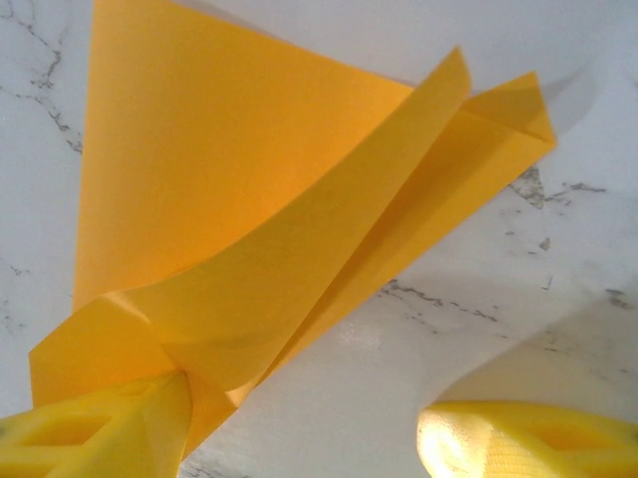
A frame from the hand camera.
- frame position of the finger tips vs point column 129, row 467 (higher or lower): Higher
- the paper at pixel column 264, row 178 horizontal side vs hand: Left
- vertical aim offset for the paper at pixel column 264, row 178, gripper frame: 5.1 centimeters up
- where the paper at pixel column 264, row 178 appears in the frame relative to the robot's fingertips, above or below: Above
